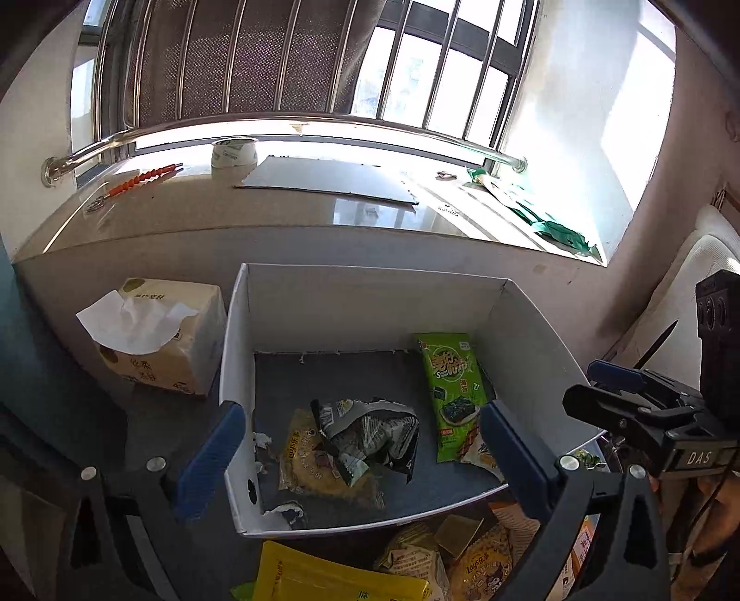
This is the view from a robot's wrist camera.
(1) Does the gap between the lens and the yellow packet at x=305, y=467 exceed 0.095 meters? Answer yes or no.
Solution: Yes
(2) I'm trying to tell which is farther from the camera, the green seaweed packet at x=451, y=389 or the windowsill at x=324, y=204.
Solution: The windowsill
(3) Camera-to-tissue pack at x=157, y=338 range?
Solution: Around 0.190 meters
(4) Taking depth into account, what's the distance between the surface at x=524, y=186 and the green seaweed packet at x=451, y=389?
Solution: Around 0.784 meters
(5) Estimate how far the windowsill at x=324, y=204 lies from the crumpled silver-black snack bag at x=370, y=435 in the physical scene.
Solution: Around 0.292 meters
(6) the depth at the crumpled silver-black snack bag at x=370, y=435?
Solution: Around 0.189 meters
